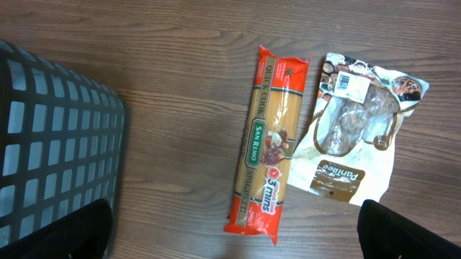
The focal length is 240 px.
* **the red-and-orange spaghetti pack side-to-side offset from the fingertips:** right: 0.06 m
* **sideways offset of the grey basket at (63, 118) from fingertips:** left: 0.18 m
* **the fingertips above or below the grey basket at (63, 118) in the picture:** below
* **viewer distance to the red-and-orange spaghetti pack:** 0.37 m
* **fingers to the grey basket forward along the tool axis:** 0.16 m
